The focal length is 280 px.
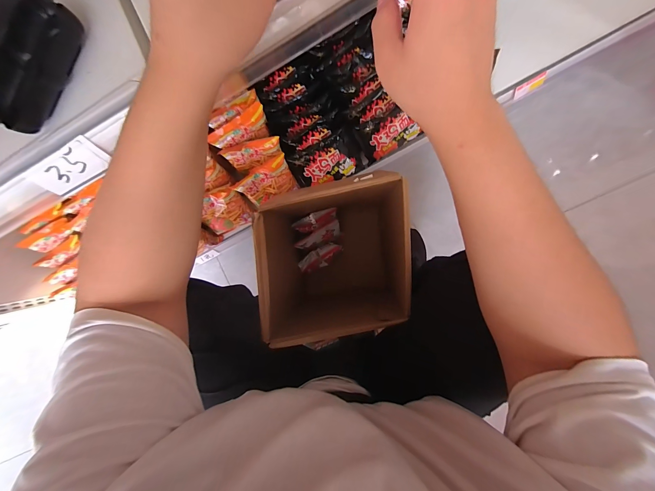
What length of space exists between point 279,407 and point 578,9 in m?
0.971

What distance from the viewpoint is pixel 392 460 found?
23.7 centimetres

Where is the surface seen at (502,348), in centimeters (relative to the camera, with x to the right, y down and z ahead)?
(18.4, 10.9, 29.4)

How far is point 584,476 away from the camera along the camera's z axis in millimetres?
189

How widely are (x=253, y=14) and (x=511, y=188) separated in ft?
0.724

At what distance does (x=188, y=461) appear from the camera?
0.213m

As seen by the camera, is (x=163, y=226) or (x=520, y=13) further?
(x=520, y=13)

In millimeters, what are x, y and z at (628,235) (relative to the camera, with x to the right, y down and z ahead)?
(809, -28, 751)

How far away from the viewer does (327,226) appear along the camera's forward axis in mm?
726

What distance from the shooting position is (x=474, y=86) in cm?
20.1

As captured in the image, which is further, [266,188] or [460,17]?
[266,188]

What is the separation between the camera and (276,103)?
0.624 meters

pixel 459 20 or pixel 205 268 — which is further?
pixel 205 268

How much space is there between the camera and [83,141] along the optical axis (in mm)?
258

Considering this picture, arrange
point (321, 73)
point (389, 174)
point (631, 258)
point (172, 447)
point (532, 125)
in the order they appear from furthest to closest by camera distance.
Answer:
point (532, 125), point (631, 258), point (321, 73), point (389, 174), point (172, 447)

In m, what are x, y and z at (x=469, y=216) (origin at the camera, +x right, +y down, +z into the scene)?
(0.128, -0.026, 0.251)

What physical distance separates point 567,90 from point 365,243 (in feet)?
2.289

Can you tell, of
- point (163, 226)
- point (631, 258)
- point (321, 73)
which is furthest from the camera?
point (631, 258)

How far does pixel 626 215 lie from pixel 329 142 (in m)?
0.825

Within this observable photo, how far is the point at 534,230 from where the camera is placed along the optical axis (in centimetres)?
22.1

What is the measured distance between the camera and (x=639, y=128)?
76.8 centimetres

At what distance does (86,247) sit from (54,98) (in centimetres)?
13.7

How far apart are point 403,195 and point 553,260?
0.265 m
